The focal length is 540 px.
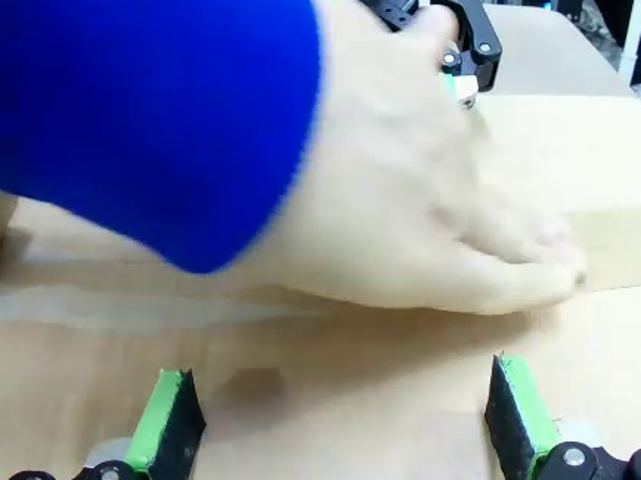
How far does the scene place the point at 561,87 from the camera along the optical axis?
0.496 meters

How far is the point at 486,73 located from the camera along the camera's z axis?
228 mm

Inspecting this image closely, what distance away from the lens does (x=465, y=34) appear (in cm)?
23.3

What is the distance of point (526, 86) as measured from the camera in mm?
495

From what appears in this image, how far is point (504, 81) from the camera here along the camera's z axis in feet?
1.648

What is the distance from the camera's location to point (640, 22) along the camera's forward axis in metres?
1.432
